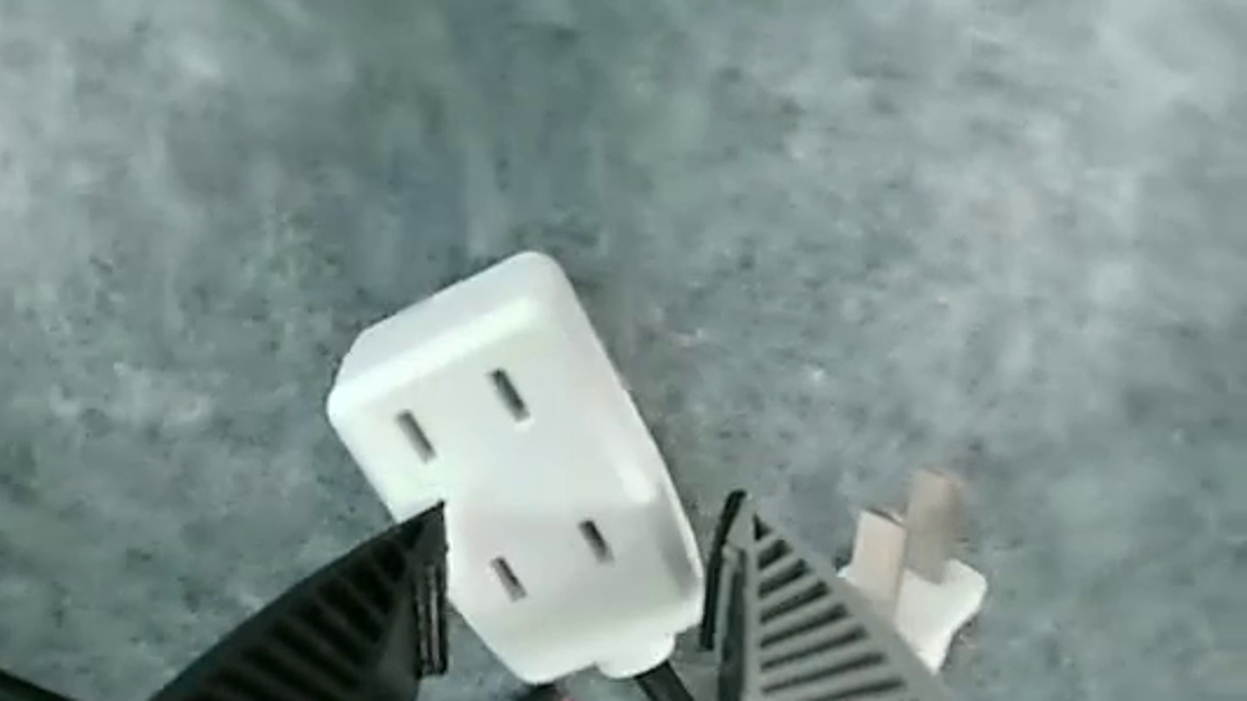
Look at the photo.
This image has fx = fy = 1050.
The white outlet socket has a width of 3 cm.
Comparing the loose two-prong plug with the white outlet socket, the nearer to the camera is the white outlet socket.
